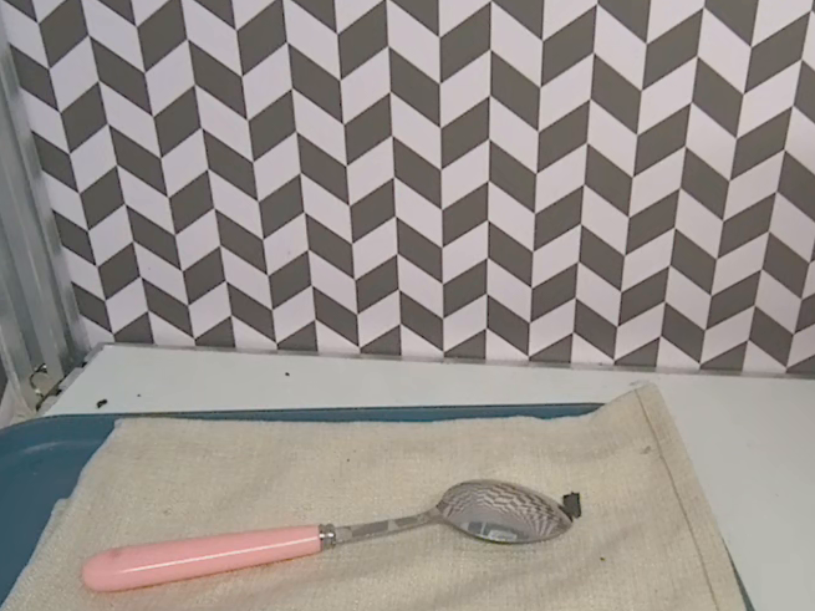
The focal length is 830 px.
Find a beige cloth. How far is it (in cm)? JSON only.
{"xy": [422, 600], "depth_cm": 29.6}
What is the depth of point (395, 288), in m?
0.499
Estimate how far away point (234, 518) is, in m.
0.341
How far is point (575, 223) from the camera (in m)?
0.476
